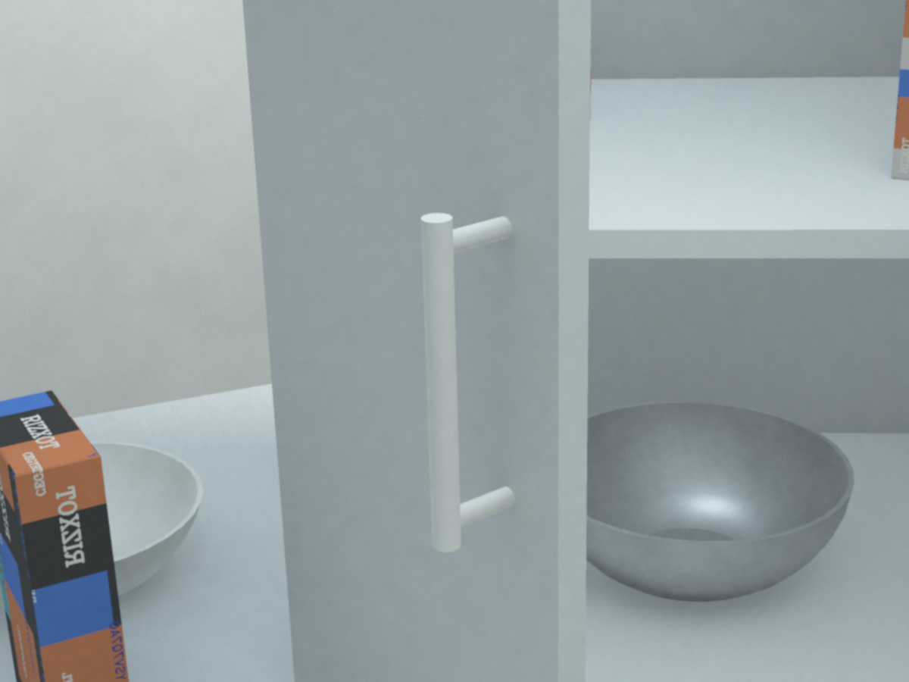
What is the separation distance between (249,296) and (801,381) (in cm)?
57.0

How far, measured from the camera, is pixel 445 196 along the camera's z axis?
1.878 ft

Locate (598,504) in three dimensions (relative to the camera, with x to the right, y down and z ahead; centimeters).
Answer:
(8.7, 9.8, 92.8)

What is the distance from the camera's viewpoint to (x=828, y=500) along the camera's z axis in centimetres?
88.4

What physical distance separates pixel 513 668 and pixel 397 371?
0.128 meters

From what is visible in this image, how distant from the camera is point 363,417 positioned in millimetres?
661

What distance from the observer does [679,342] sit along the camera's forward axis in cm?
103.7

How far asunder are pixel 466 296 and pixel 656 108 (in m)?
0.361

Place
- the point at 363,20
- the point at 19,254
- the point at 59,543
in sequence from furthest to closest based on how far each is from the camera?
the point at 19,254
the point at 59,543
the point at 363,20

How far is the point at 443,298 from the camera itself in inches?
20.98

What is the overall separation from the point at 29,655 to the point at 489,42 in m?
0.418

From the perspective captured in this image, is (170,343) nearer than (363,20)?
No

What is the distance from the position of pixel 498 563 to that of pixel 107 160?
823mm

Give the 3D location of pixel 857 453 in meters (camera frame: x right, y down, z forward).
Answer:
(0.269, 0.075, 1.024)

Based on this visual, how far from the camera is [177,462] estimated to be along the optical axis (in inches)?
37.69

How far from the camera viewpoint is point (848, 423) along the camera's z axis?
3.445 ft

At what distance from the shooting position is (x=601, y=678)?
0.794 metres

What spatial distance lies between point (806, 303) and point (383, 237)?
484mm

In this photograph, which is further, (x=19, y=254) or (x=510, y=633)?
(x=19, y=254)

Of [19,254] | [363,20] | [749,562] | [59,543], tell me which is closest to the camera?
[363,20]

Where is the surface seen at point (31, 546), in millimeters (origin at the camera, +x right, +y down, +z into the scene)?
(-196, 95, 711)

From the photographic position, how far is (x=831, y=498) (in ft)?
2.890

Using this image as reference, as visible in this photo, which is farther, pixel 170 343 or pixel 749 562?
pixel 170 343
